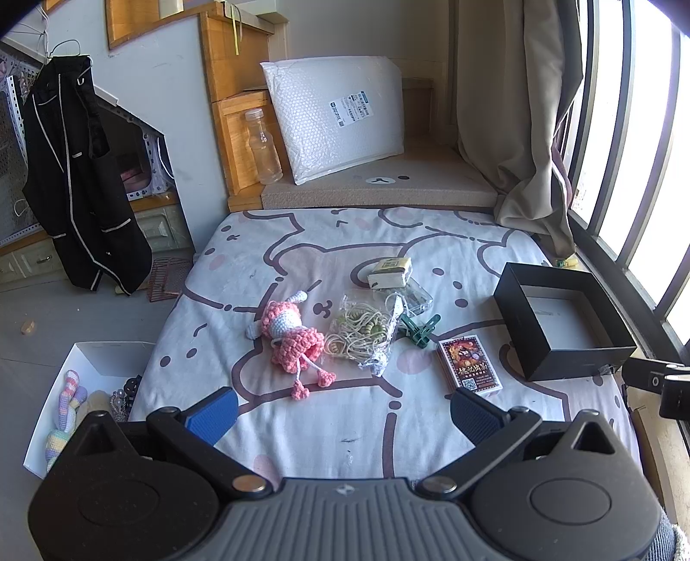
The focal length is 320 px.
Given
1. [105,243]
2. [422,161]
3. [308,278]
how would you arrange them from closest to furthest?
[308,278] → [105,243] → [422,161]

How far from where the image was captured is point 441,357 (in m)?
0.404

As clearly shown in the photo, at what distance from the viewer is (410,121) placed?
0.979m

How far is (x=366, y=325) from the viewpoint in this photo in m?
0.423

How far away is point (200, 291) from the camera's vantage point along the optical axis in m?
0.518

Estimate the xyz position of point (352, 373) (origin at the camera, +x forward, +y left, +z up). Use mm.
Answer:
(402, -11, -75)

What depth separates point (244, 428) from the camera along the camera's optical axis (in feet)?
1.150

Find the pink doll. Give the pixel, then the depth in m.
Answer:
(291, 341), 0.372 m

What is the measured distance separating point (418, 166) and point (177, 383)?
0.758m

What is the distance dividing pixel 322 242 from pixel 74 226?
73.0 cm

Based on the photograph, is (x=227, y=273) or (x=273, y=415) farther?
(x=227, y=273)

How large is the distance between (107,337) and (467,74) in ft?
3.964

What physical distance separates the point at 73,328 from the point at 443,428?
3.300 feet

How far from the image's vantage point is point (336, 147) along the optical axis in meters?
0.722

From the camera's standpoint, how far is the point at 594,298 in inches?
17.32

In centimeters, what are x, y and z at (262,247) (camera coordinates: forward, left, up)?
(59.6, 15.4, 12.8)

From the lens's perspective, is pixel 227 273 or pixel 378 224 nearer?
pixel 227 273

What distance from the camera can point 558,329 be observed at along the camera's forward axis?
44.1cm
